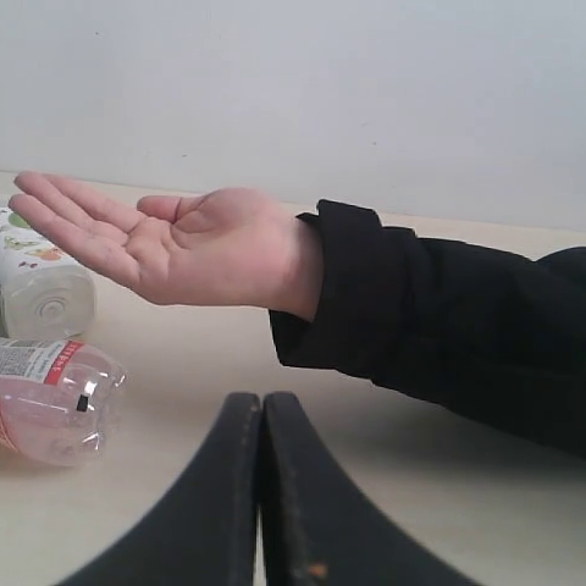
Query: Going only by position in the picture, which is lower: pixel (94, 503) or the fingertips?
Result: pixel (94, 503)
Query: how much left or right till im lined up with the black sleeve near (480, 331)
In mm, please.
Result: 107 mm to the right
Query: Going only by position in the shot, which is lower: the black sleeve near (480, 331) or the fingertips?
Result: the fingertips
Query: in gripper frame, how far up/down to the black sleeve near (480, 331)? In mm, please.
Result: 55 mm down
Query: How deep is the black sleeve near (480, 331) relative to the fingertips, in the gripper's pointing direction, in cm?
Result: around 15.4 cm
